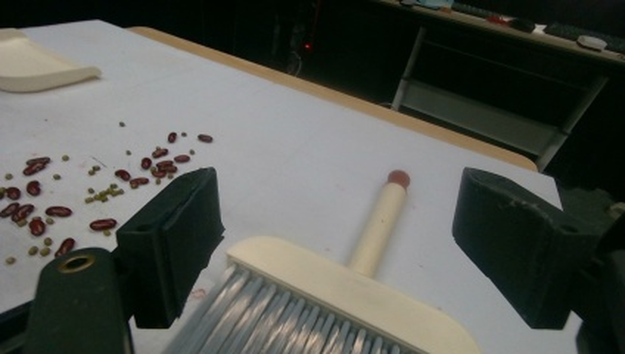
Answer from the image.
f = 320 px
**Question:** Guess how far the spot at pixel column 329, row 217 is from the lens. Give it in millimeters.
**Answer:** roughly 277 millimeters

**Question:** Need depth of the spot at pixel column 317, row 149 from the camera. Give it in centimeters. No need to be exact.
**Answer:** roughly 36 centimeters

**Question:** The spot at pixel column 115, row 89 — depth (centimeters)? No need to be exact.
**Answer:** roughly 40 centimeters

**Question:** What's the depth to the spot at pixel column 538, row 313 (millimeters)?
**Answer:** roughly 68 millimeters

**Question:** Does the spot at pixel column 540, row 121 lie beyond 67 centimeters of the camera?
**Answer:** yes

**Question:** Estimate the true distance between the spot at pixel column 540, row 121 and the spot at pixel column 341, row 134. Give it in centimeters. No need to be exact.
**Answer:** roughly 147 centimeters

